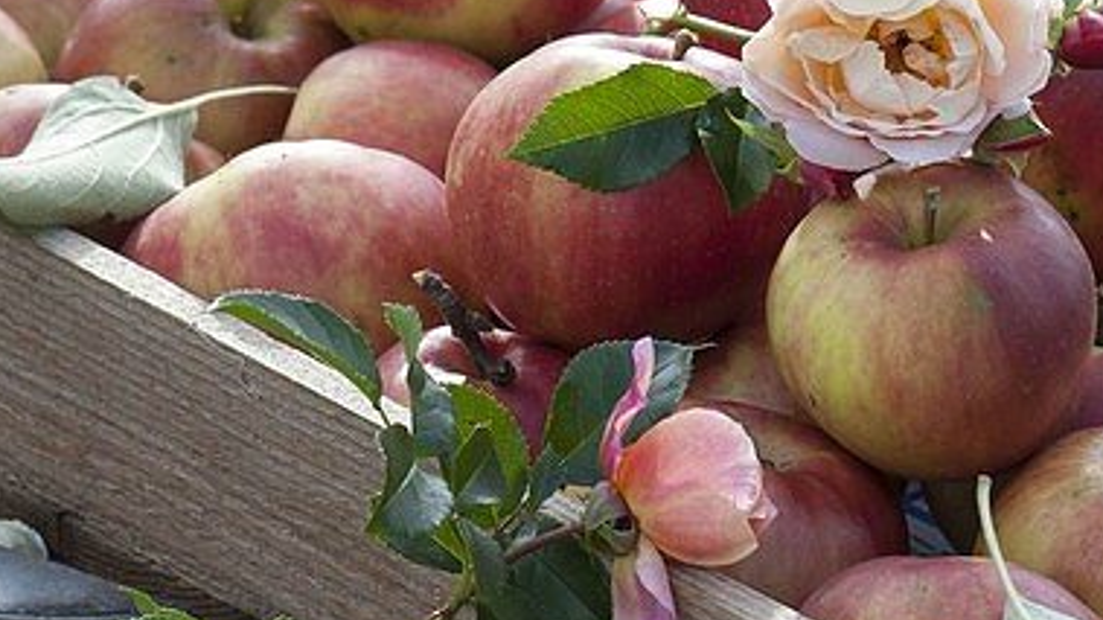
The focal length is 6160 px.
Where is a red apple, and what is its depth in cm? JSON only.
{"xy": [603, 234], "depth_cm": 124.6}
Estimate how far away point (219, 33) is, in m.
1.410
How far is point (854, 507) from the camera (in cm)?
122.7
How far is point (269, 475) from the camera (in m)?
1.255
